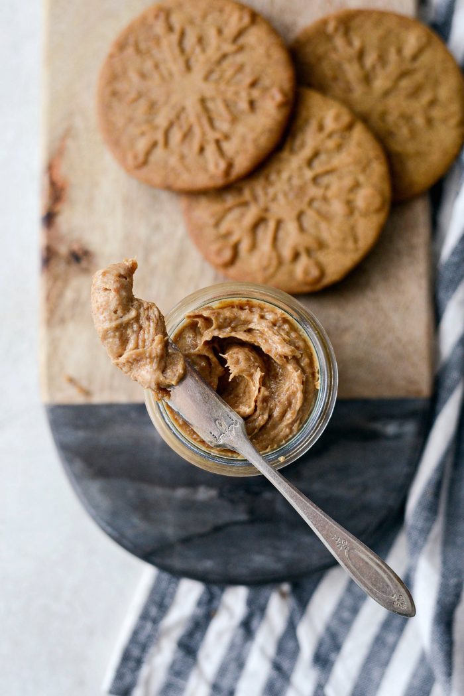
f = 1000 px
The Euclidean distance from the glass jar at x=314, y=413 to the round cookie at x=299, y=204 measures 9.2 cm.
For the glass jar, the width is 7.0 cm.
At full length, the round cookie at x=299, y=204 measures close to 8.2 cm.
